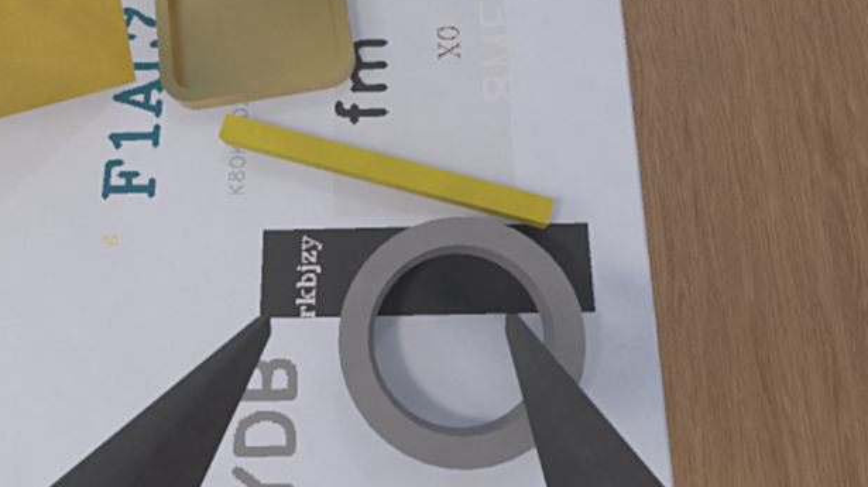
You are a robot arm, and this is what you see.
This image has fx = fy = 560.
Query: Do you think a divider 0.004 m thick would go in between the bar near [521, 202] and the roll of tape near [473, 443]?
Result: yep
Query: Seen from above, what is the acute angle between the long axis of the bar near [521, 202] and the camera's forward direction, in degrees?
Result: approx. 77 degrees
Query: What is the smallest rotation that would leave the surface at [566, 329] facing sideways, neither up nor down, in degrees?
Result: approx. 90 degrees
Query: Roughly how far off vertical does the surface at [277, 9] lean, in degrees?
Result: approx. 90 degrees
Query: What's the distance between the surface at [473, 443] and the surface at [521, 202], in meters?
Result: approx. 0.104 m
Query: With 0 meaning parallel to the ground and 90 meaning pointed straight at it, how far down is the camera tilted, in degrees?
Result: approx. 80 degrees
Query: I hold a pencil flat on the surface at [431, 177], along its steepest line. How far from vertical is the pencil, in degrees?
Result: approx. 90 degrees
